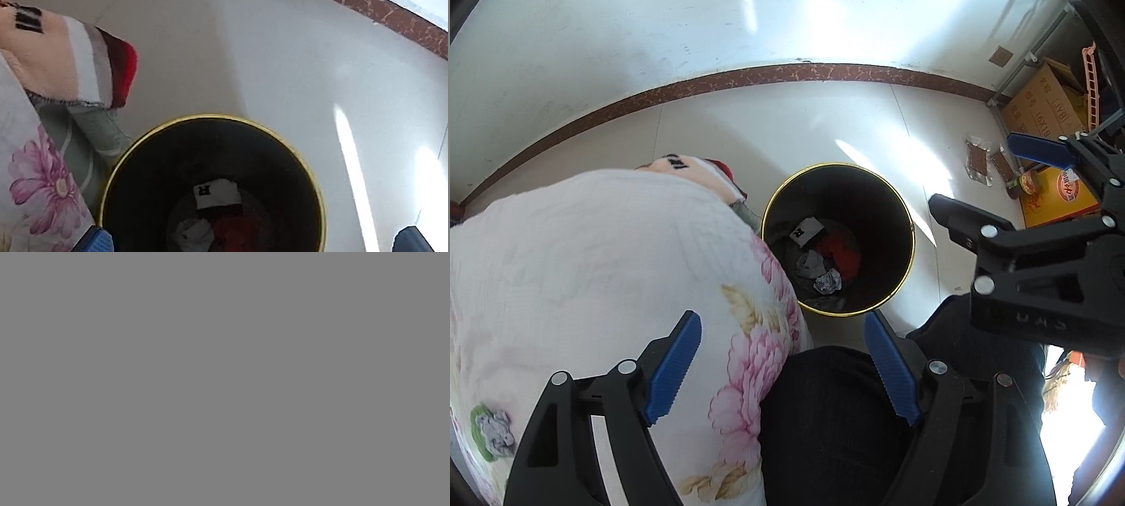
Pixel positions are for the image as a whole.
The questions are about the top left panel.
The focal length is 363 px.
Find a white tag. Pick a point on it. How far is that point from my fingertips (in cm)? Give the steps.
Where the fingertips would meet: at (256, 235), depth: about 12.9 cm
White tag: at (216, 193), depth: about 57.5 cm
Forward = object depth - fingertip depth = 57.5 - 12.9 = 44.6 cm
Right of the fingertips: about -6.1 cm
Down from the fingertips: about 5.7 cm
Straight-line distance = sqrt(forward^2 + right^2 + down^2) = sqrt(44.6^2 + (-6.1)^2 + 5.7^2) = 45.4 cm
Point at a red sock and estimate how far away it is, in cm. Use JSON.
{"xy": [238, 248], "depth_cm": 56.0}
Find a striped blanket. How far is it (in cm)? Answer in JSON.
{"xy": [68, 53], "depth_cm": 26.1}
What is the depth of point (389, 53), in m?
0.73
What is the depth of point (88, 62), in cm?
29.0
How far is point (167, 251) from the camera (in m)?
0.56
